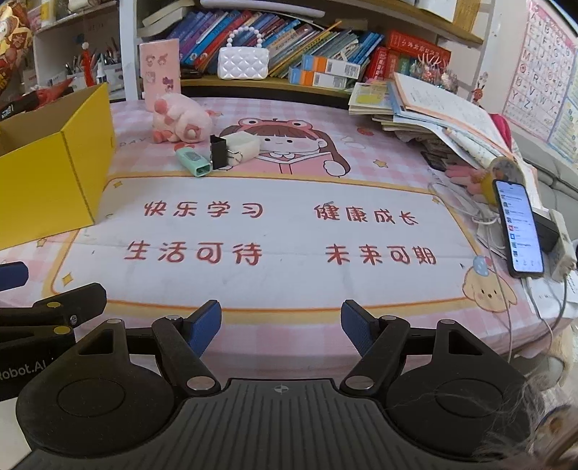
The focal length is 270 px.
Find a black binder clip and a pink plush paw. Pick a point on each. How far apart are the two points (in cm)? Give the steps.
Black binder clip: at (218, 152), depth: about 34.1 cm
Pink plush paw: at (178, 121), depth: about 36.7 cm
Gap in the image plane: about 9.8 cm
Depth gap = 36.7 - 34.1 = 2.6 cm
Straight-line distance = sqrt(gap in the image plane^2 + depth gap^2) = sqrt(9.8^2 + 2.6^2) = 10.1 cm
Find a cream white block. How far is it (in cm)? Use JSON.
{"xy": [244, 146], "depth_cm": 35.6}
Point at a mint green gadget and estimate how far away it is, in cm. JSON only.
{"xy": [193, 161], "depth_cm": 32.9}
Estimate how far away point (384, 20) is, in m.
0.574
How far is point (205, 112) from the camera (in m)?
0.379
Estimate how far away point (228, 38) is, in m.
0.530
